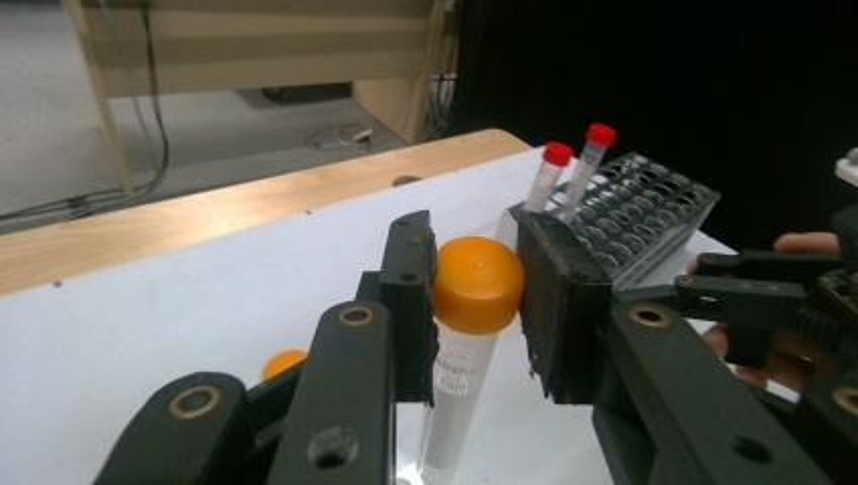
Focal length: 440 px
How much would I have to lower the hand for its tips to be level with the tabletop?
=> 19.3 cm.
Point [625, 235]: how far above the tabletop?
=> 7.5 cm.
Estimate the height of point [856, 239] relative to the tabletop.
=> 18.0 cm.
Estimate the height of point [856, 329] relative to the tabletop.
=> 16.3 cm.
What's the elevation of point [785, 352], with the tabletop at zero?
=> 12.7 cm.
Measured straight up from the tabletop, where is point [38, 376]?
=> 0.0 cm.
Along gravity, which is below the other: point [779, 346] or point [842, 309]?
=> Point [779, 346].
